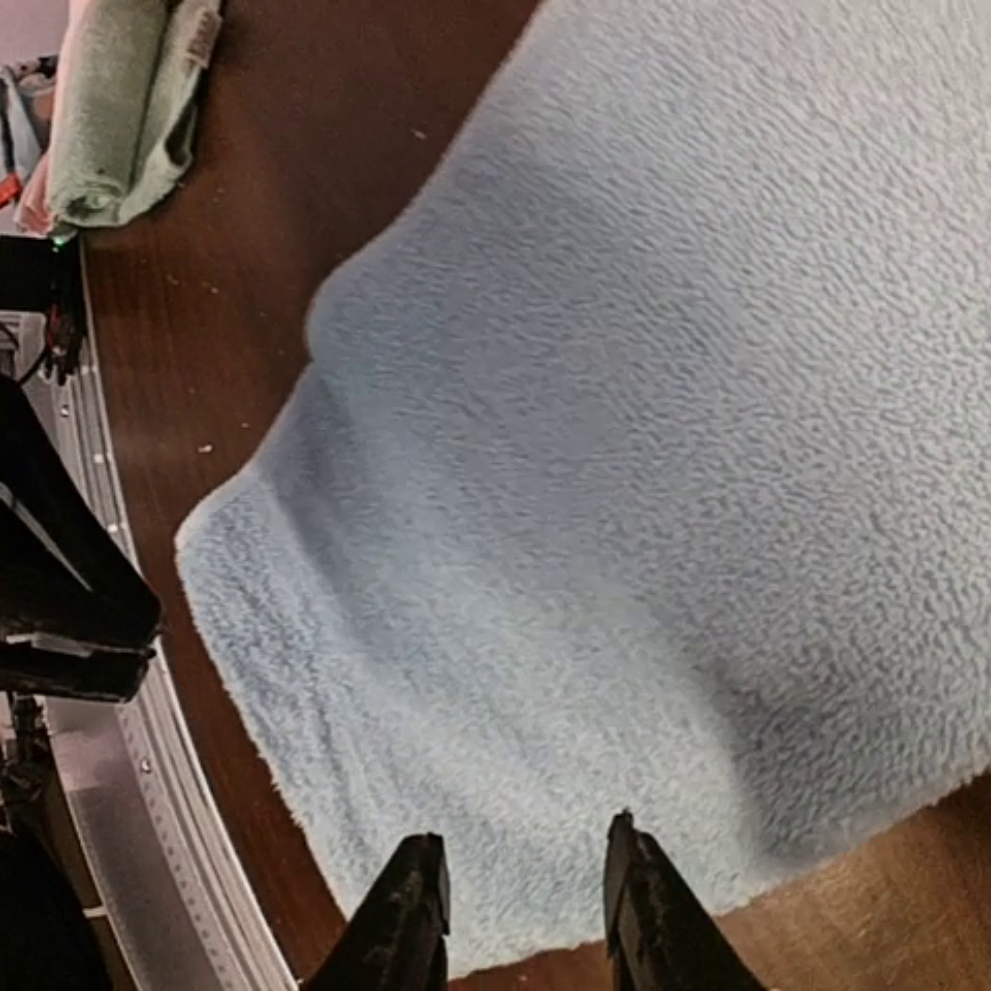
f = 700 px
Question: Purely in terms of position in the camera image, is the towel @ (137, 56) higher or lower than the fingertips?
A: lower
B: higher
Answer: B

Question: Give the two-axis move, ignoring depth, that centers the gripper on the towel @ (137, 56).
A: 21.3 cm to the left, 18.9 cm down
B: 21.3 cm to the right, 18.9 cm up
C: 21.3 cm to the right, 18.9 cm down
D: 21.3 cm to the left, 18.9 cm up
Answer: D

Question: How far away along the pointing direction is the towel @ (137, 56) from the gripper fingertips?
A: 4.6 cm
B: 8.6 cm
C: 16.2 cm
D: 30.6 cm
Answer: D

